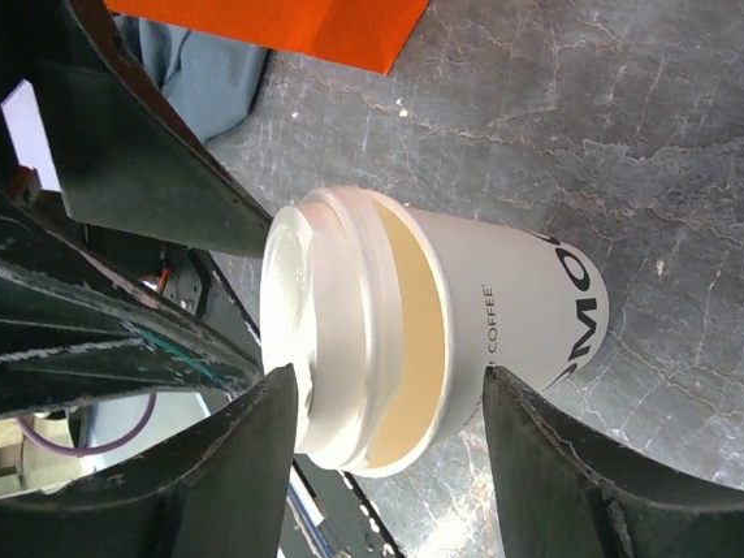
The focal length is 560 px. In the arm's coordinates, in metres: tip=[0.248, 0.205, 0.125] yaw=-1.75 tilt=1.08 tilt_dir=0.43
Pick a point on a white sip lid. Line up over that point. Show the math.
White sip lid: at (331, 299)
Where the gripper would land: (389, 377)
Error right in the image: about -0.007 m
Error up in the image: about 0.021 m
Image right, in the arm's axes = (cos(yaw), sin(yaw)) = (cos(-1.75), sin(-1.75)) = (-0.178, -0.984)
Image up, in the arm's axes = (-sin(yaw), cos(yaw)) = (0.984, -0.178)
Move = error right * image right + error up * image up = -0.007 * (-0.178, -0.984) + 0.021 * (0.984, -0.178) = (0.022, 0.003) m
New position = tip + move = (0.248, 0.205) + (0.022, 0.003) = (0.270, 0.208) m
Distance to move = sqrt(0.022^2 + 0.003^2) = 0.022 m
Lined up before moving (within 0.02 m)? 0.022 >= 0.02, so no
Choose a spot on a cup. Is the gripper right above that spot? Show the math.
Cup: at (415, 295)
Where the gripper would land: (389, 377)
Error right in the image: about 0.005 m
Error up in the image: about 0.021 m
Image right, in the arm's axes = (cos(yaw), sin(yaw)) = (cos(-1.75), sin(-1.75)) = (-0.178, -0.984)
Image up, in the arm's axes = (-sin(yaw), cos(yaw)) = (0.984, -0.178)
Move = error right * image right + error up * image up = 0.005 * (-0.178, -0.984) + 0.021 * (0.984, -0.178) = (0.020, -0.009) m
New position = tip + move = (0.248, 0.205) + (0.020, -0.009) = (0.268, 0.196) m
Distance to move = sqrt(0.020^2 + (-0.009)^2) = 0.022 m
Lined up (within 0.02 m)? 0.022 >= 0.02, so no
